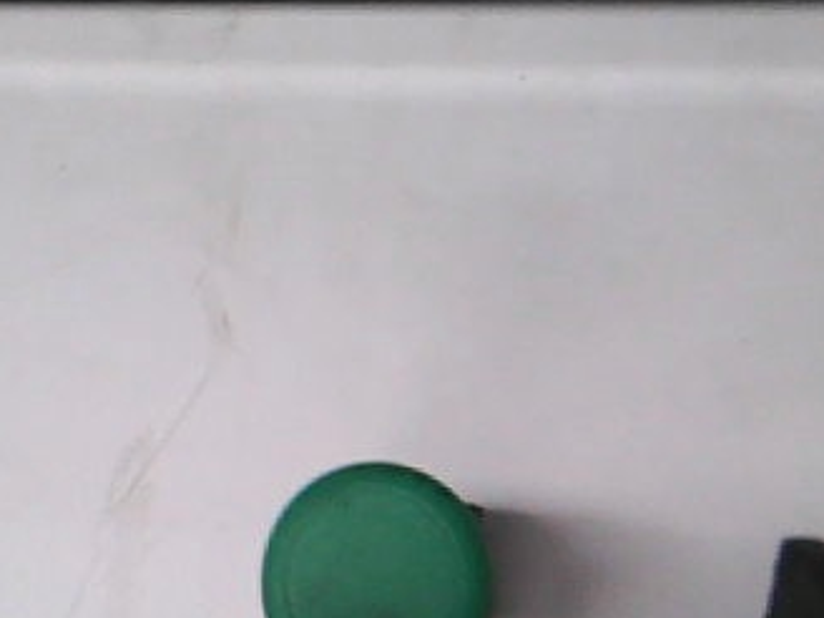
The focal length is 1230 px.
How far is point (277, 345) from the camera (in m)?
0.294
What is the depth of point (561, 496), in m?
0.274
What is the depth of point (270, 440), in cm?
28.7
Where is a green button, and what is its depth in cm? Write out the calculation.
Position in the image: (378, 574)
Endpoints: (265, 584), (488, 584)
Apparent size = 488 - 265 = 223 px
Actual size ≈ 3.6 cm
Distance = focal length × actual size / apparent size = 1230 × 3.6 / 223 = 19.9 cm
